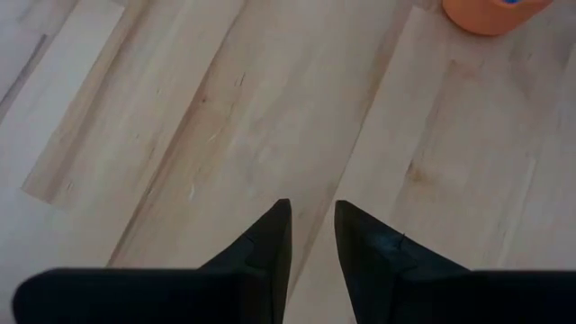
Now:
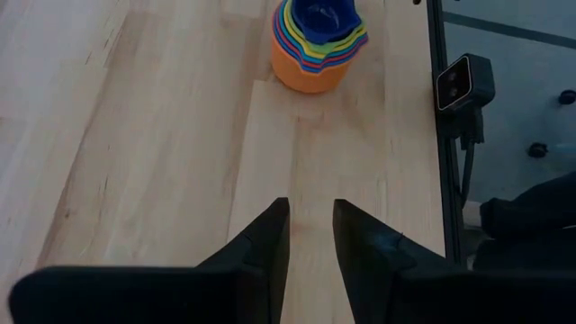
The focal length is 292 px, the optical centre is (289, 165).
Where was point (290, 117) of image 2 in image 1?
[444, 57]
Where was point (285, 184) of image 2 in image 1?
[418, 130]
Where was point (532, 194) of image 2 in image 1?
out of view
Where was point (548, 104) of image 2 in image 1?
out of view
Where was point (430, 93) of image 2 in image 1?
out of view
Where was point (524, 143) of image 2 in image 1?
out of view
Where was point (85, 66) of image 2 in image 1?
out of view
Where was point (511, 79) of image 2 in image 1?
out of view
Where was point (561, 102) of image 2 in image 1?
out of view
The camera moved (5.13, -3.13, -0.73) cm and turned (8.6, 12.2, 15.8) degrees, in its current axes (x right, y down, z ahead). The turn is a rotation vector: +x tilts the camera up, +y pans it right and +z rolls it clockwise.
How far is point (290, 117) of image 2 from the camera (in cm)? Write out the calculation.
Same point in image 1: (444, 57)
Lens distortion: small
Without the rotation = (444, 57) rotated by (-8.6, -12.2, -15.8) degrees = (342, 85)
Shift in x = 342 - 290 = 52 px
Pixels from centre = 342 - 289 = 53 px
Depth = (focal length * move right - pixels from centre * move ahead) / shift = (292 * 5.13 - 53 * (-0.73)) / 52 = (1497.96 - (-38.69)) / 52 = 1536.65 / 52 = 29.6 cm
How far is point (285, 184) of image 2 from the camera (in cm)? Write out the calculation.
Same point in image 1: (418, 130)
Lens distortion: small
Without the rotation = (418, 130) rotated by (-8.6, -12.2, -15.8) degrees = (341, 151)
Shift in x = 341 - 285 = 56 px
Pixels from centre = 341 - 289 = 52 px
Depth = (focal length * move right - pixels from centre * move ahead) / shift = (292 * 5.13 - 52 * (-0.73)) / 56 = (1497.96 - (-37.96)) / 56 = 1535.92 / 56 = 27.4 cm
